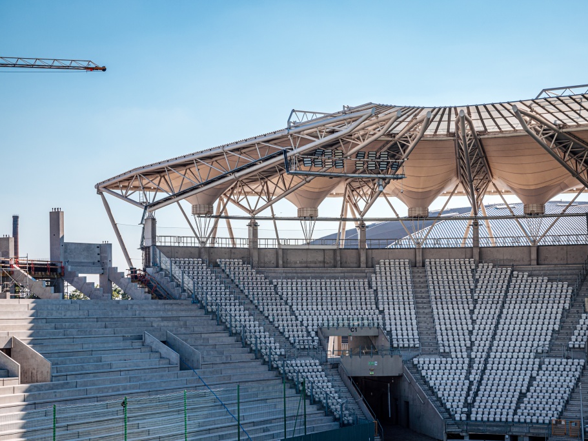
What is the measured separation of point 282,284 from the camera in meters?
48.4

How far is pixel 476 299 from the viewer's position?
158ft

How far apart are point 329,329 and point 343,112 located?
12670mm

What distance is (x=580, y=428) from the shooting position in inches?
1408

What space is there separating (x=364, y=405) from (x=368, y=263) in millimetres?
16883

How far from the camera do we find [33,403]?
27105 millimetres

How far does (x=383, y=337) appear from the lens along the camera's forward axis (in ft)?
147

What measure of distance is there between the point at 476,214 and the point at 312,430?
23.9 m

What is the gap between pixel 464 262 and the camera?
5264 cm

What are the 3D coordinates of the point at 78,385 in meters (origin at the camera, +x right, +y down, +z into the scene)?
(-7.94, 6.09, 29.34)

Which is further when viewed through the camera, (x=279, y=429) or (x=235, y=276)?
(x=235, y=276)

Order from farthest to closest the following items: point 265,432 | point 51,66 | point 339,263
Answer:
1. point 51,66
2. point 339,263
3. point 265,432

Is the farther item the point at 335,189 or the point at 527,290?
the point at 335,189

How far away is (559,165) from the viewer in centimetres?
4782

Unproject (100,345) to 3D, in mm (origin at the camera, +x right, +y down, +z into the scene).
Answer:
(-7990, 5167, 32854)

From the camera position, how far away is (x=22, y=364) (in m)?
29.4

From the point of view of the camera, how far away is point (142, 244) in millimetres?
47605

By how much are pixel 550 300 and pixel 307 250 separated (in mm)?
15794

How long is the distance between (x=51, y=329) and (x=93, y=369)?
10.2 feet

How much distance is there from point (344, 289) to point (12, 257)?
19.6 metres

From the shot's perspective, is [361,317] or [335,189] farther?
[335,189]

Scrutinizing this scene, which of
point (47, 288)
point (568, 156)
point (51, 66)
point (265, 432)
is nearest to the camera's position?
point (265, 432)

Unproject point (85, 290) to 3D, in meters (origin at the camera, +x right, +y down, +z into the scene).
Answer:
(-10.93, 3.69, 41.73)
